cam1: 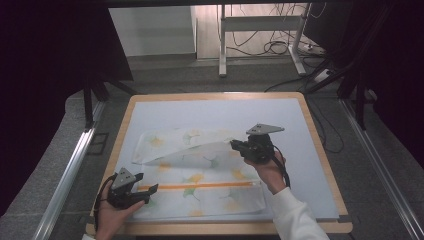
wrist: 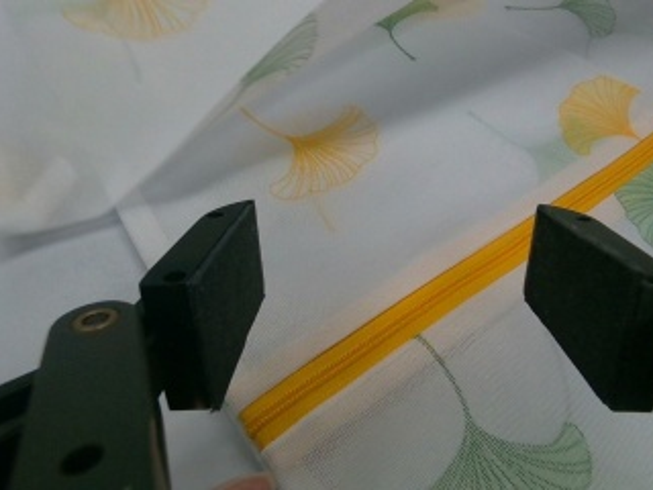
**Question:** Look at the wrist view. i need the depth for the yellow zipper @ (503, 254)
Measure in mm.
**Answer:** 154 millimeters, roughly.

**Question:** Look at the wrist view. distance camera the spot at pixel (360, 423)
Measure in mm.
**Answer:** Depth: 124 millimeters.

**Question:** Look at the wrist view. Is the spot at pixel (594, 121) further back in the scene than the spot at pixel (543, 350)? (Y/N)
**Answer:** Y

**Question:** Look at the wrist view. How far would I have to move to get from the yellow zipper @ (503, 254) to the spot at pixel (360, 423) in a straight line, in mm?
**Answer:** It's about 77 millimeters.

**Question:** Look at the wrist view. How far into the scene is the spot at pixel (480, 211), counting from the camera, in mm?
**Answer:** Close to 164 millimeters.

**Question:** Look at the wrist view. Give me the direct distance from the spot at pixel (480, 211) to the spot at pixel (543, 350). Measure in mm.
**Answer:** ~56 millimeters

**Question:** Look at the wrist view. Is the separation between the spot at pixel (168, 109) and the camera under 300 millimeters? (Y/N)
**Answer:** Y

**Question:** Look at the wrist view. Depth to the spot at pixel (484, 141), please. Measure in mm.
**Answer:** 183 millimeters or so.

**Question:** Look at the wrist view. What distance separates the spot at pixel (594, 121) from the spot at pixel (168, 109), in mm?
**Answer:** Estimated: 188 millimeters.

